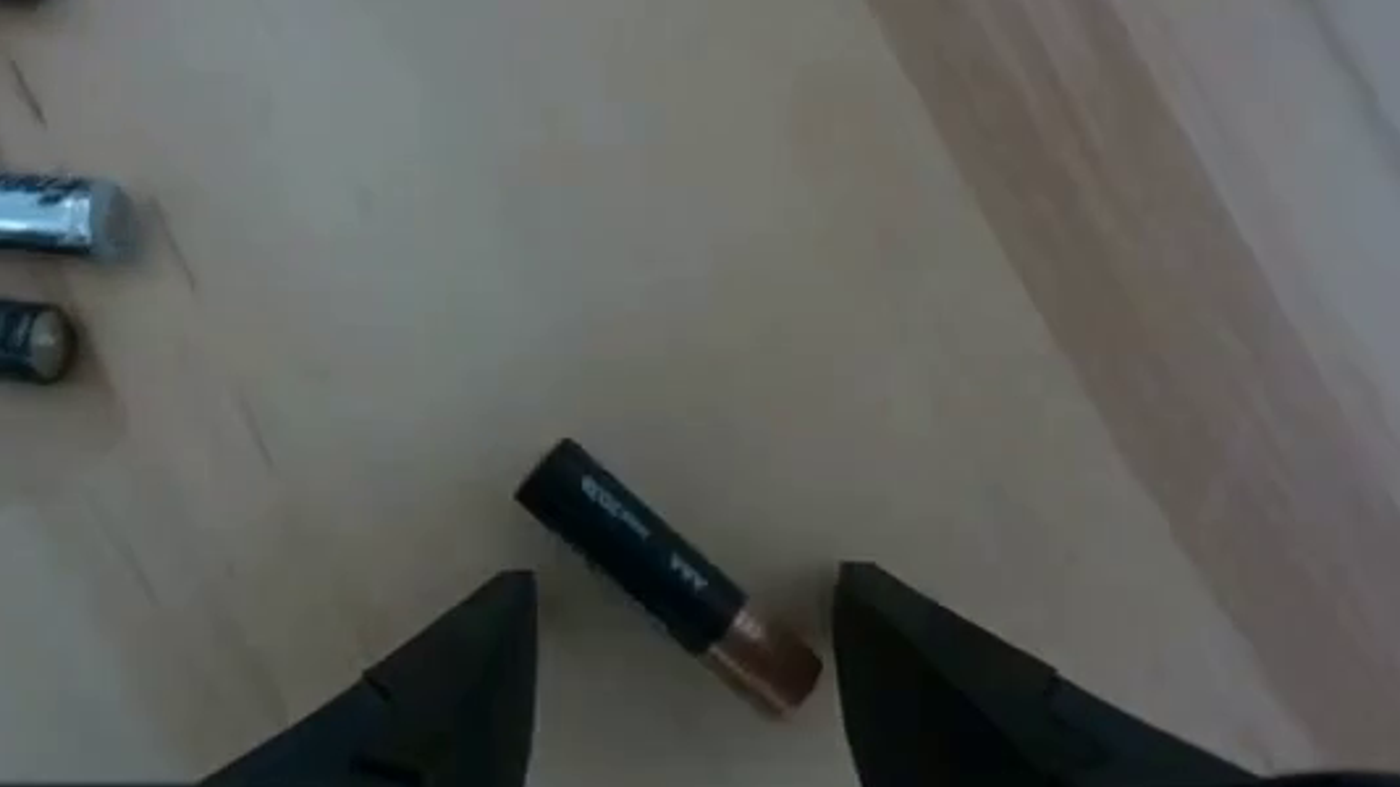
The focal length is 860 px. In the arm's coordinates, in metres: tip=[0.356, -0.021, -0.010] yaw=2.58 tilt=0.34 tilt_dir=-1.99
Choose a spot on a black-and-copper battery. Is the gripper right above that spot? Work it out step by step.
Black-and-copper battery: at (572, 497)
Spot straight below the gripper: (670, 598)
Error right in the picture ≈ -0.013 m
Error up in the picture ≈ 0.013 m
Picture right, in the arm's axes = (cos(yaw), sin(yaw)) = (cos(2.58), sin(2.58)) = (-0.846, 0.533)
Picture up, in the arm's axes = (-sin(yaw), cos(yaw)) = (-0.533, -0.846)
Move = error right · picture right + error up · picture up = -0.013 · (-0.846, 0.533) + 0.013 · (-0.533, -0.846) = (0.004, -0.018) m
Goal = tip + move = (0.356, -0.021) + (0.004, -0.018) = (0.360, -0.039) m
Length of the move = √(0.004² + (-0.018)²) = 0.018 m
Lined up (within 0.02 m)? 0.018 < 0.02, so yes
